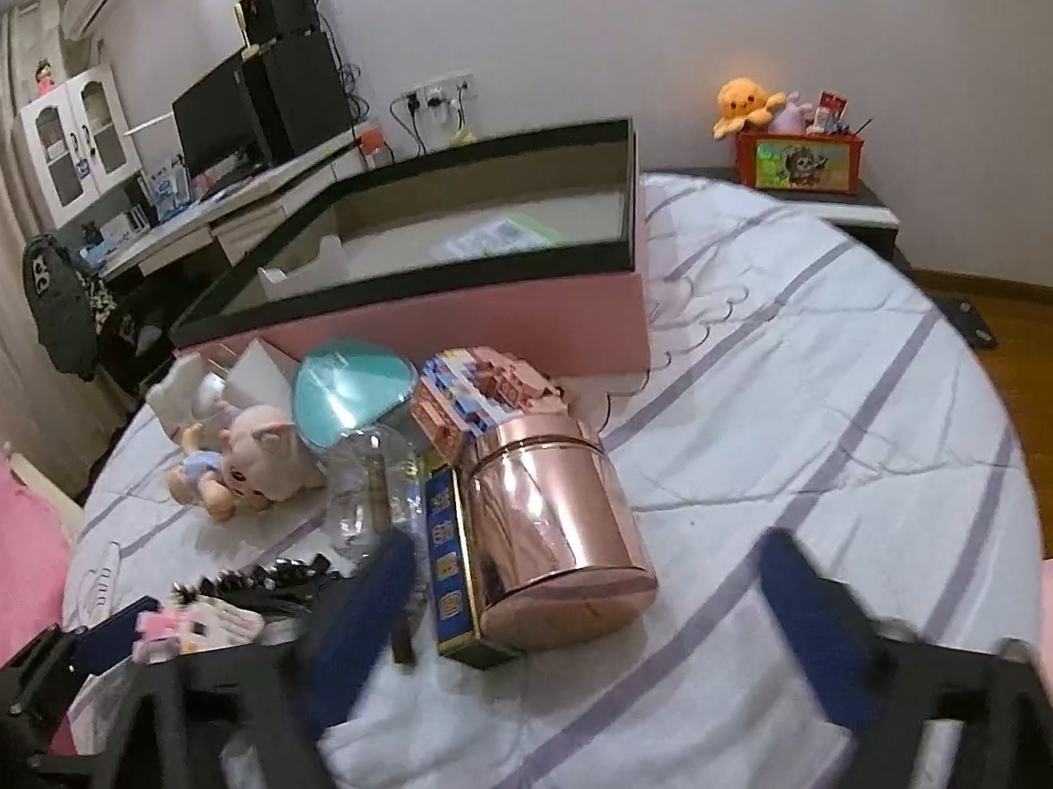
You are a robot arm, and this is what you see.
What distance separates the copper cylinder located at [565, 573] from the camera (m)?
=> It's 0.101 meters away.
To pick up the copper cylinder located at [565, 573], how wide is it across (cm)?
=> I'd estimate 4.2 centimeters.
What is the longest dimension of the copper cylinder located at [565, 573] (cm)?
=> Approximately 6.3 centimeters.
